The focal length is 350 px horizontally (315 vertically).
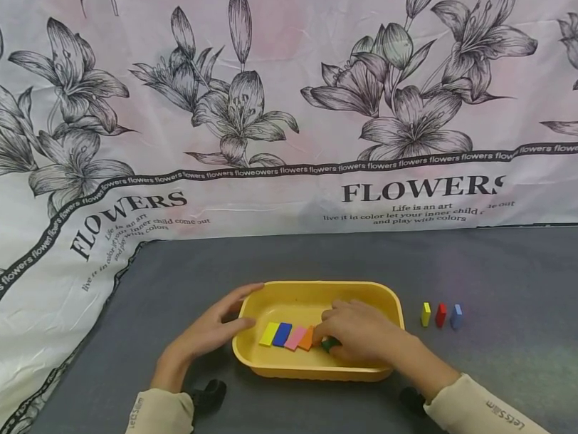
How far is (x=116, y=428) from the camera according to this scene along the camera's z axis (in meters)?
0.479

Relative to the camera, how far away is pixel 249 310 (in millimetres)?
568

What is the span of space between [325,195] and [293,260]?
165 mm

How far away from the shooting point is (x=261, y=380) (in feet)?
1.640

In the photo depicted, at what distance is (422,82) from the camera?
0.533m

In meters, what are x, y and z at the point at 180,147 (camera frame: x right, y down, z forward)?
(-0.200, -0.140, 0.652)

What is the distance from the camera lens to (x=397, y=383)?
0.463 m

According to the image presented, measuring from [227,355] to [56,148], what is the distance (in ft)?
1.478

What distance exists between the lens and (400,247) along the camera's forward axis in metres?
0.704

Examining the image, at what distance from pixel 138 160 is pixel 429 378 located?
61.7 centimetres

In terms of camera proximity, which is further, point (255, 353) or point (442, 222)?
point (442, 222)

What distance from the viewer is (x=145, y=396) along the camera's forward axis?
42.1cm

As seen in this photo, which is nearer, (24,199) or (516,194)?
(24,199)

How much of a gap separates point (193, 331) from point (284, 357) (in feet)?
0.479

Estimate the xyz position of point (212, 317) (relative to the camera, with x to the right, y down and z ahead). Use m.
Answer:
(-0.115, 0.169, 0.518)

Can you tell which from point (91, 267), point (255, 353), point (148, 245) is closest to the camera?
point (255, 353)

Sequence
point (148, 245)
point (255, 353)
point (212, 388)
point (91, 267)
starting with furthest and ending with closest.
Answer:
point (148, 245)
point (91, 267)
point (255, 353)
point (212, 388)

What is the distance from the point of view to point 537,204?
657 millimetres

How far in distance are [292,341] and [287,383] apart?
0.238 ft

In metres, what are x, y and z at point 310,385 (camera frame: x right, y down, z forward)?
(0.031, 0.269, 0.483)

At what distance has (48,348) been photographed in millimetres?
498

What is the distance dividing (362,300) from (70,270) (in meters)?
0.468

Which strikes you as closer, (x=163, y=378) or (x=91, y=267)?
(x=163, y=378)
